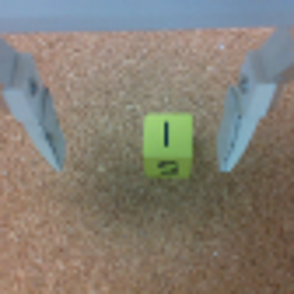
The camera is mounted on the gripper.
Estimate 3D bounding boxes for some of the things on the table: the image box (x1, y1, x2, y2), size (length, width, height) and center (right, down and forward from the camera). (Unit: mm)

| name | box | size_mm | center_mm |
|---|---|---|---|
| green cube | [144, 112, 192, 178] | [35, 34, 37] | [16, 0, 268] |

